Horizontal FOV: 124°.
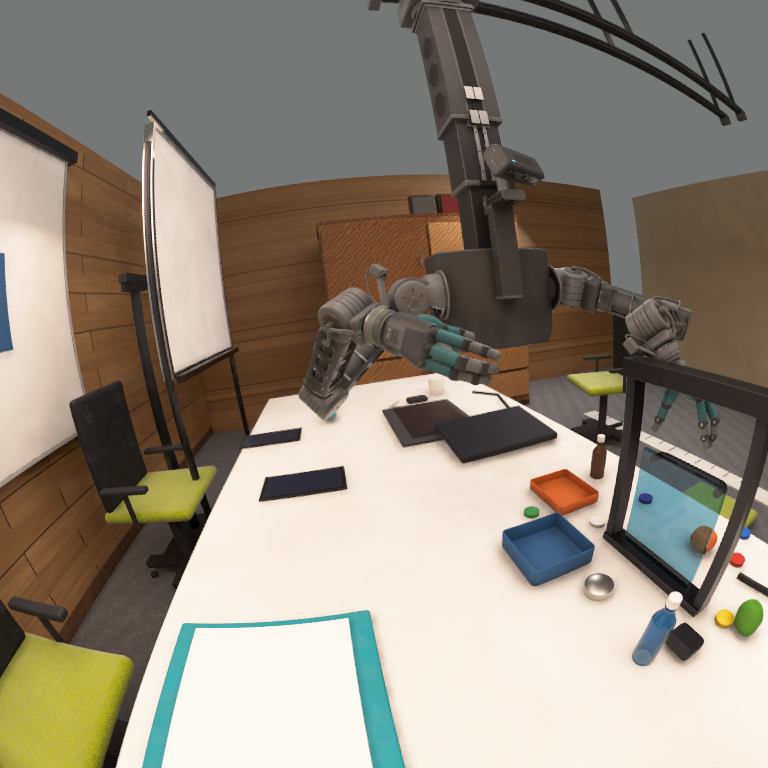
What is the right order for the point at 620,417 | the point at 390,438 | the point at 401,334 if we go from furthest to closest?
the point at 620,417, the point at 390,438, the point at 401,334

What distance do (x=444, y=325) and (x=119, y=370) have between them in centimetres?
259.2

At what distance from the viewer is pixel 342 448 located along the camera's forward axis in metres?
1.356

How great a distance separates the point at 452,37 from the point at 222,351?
2337 millimetres

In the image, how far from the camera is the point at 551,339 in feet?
14.907

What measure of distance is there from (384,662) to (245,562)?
429 mm

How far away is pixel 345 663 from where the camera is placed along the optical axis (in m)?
0.439

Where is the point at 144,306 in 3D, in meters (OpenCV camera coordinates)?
(-2.108, -0.682, 2.588)

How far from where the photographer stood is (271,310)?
3861 millimetres

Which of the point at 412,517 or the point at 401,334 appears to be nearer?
the point at 401,334

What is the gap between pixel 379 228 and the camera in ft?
10.065

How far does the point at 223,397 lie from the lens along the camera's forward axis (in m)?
3.968

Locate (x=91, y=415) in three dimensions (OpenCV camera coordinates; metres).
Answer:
(-1.380, 0.149, 1.276)

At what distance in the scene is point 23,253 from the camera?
1.038m

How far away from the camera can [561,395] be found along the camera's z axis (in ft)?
12.692

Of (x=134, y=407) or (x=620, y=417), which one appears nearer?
(x=134, y=407)

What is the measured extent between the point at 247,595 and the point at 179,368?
1375 millimetres

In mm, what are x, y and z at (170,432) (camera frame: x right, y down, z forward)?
(-1971, 448, 2857)

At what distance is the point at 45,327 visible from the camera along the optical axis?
1.259m

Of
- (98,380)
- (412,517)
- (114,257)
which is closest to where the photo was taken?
(412,517)

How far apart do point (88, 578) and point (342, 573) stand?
5.926 feet

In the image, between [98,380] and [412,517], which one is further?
[98,380]

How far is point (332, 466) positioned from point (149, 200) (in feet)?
4.969
